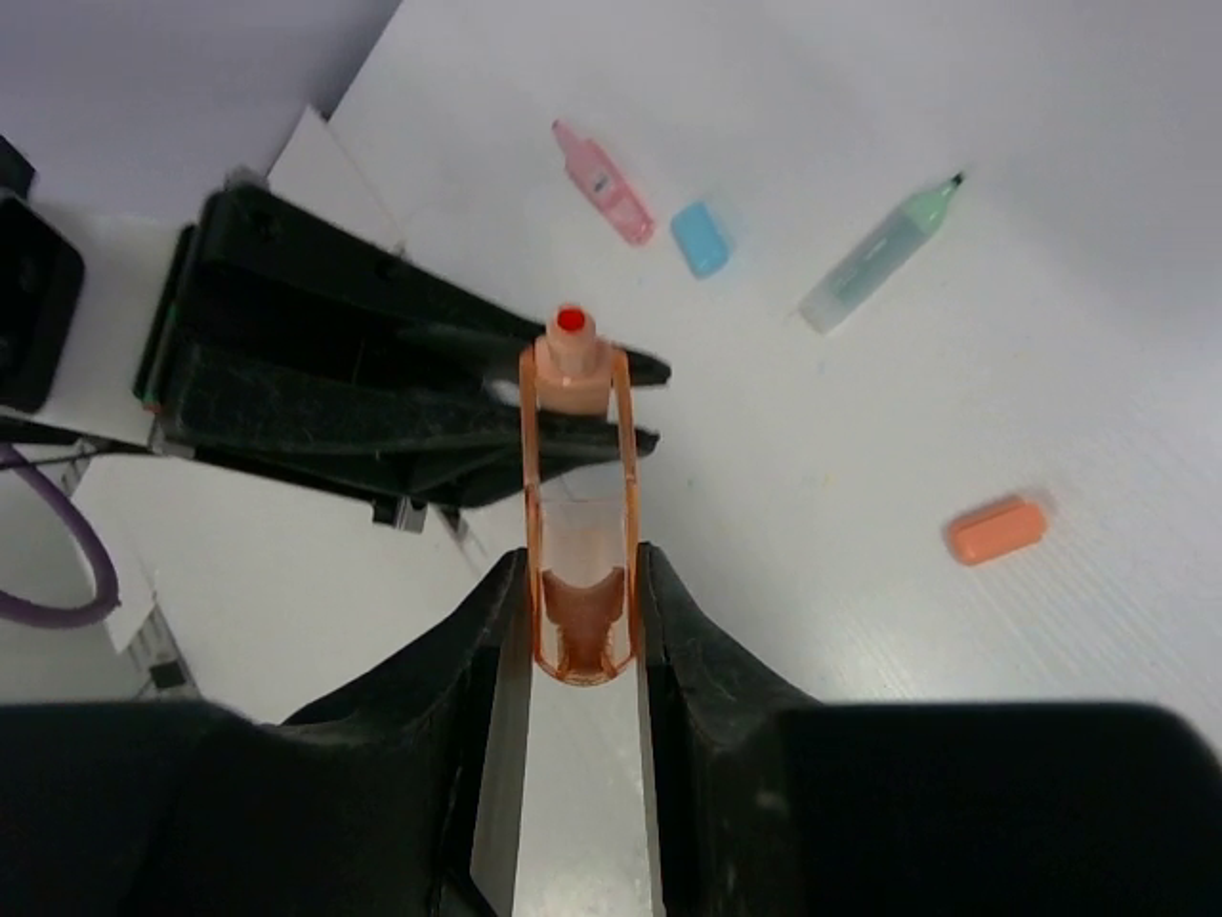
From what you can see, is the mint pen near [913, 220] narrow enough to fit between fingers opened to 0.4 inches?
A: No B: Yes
A

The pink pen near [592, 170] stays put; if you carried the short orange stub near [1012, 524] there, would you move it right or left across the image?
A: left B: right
A

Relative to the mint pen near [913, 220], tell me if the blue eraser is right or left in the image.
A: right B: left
B

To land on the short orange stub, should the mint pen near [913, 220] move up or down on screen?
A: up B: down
B

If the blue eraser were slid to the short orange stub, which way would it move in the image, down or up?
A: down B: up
A

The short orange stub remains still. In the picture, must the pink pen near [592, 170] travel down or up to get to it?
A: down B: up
A

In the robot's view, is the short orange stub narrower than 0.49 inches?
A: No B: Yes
A

